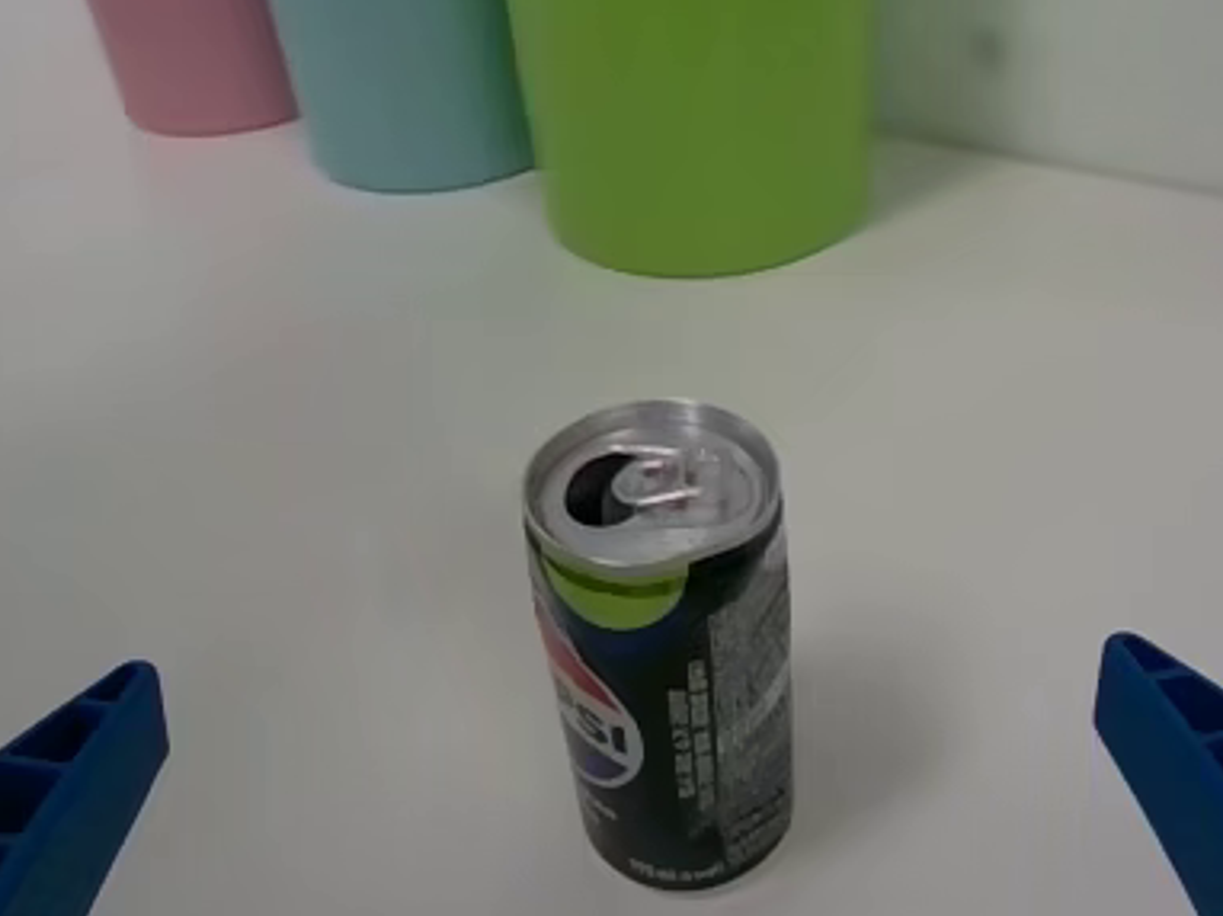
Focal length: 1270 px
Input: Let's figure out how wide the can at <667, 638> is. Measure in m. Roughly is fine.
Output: Probably around 0.05 meters.
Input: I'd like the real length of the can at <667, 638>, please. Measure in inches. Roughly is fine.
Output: 4 inches or so.
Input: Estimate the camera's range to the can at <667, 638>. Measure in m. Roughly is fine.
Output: 0.24 meters, roughly.
